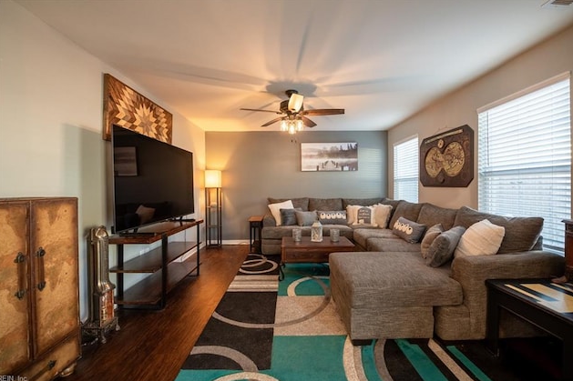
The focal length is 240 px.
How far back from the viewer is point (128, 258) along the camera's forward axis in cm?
254

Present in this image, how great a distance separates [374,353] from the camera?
1.66 metres

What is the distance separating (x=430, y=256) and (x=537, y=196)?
1.08 metres

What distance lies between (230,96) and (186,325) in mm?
2589

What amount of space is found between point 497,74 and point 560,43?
0.55 meters

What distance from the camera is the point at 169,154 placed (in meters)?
2.79

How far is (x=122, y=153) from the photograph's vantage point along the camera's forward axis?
6.70ft

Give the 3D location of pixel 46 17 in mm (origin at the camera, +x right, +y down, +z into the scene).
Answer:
(-1677, -1208, 1648)

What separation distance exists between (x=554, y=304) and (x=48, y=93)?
3.54 m

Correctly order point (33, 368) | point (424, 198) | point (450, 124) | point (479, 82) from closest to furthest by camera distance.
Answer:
1. point (33, 368)
2. point (479, 82)
3. point (450, 124)
4. point (424, 198)

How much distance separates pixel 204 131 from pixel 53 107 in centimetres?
323

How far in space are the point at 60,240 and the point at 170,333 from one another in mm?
1088

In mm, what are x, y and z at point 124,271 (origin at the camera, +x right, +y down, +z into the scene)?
(-1460, 729, 2130)

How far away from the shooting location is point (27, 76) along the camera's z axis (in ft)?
5.20

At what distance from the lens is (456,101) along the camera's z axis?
2.99 meters

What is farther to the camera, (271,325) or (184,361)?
(271,325)

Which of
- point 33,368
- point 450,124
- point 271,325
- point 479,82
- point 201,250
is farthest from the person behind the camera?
point 201,250

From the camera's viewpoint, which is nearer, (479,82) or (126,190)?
(126,190)

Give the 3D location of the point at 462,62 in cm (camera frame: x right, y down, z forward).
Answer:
(169, -124, 225)

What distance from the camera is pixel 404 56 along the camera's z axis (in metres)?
2.14

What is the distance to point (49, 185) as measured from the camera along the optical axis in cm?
172

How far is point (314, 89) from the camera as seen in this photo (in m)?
2.83
